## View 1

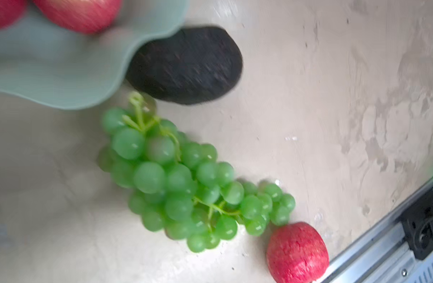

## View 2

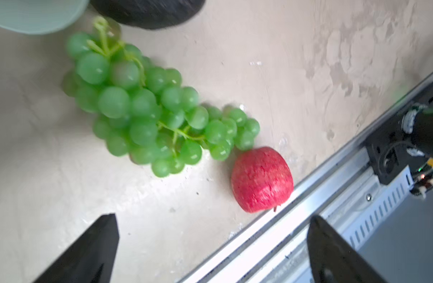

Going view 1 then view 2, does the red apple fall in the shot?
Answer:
no
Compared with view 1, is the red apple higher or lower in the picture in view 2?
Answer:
higher
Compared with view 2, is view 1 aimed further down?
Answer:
no
